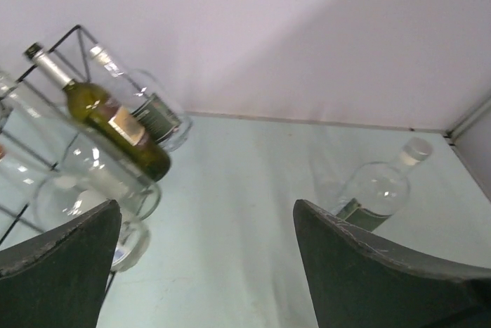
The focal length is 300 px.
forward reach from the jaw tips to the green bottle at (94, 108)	296 mm
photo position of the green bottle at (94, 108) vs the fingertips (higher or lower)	higher
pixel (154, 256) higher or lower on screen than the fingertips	lower
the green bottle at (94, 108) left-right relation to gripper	left
